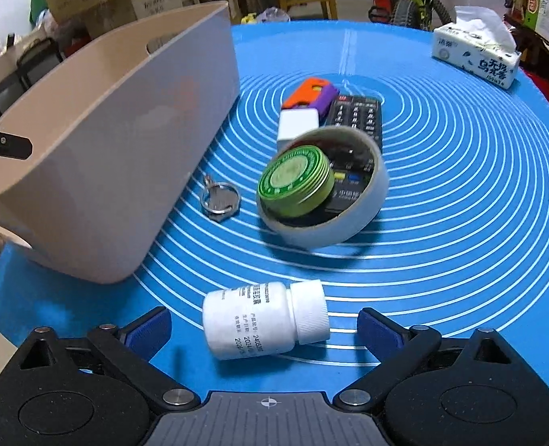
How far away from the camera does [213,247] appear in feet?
0.674

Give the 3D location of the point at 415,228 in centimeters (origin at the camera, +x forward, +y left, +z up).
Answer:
(19.1, -9.8, -0.3)

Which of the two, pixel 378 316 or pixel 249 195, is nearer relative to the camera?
pixel 378 316

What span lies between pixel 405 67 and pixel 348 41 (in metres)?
0.127

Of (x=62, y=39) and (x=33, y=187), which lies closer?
(x=33, y=187)

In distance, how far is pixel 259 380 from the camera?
146 millimetres

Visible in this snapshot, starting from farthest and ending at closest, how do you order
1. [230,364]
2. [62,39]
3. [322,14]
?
[322,14] → [62,39] → [230,364]

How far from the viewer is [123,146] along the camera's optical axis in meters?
0.152

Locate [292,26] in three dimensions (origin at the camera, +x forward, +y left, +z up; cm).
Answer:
(50.3, -3.8, 39.1)

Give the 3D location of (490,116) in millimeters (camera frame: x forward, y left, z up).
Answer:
(266, -251, 129)

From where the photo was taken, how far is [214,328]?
133 millimetres

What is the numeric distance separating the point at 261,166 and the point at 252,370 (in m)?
0.163

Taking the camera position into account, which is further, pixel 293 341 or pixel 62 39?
pixel 62 39

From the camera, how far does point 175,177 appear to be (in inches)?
8.57

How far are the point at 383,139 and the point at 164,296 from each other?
22.3 cm

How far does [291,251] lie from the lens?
7.66 inches

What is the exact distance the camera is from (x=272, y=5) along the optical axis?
174.4 centimetres

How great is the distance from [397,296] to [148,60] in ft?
0.680

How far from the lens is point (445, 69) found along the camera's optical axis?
0.341 m

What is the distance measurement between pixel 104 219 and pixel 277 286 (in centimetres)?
10.5

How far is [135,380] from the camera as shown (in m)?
0.059

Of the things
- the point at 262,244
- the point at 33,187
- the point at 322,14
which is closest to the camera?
the point at 33,187

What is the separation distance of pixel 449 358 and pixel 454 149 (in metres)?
0.224
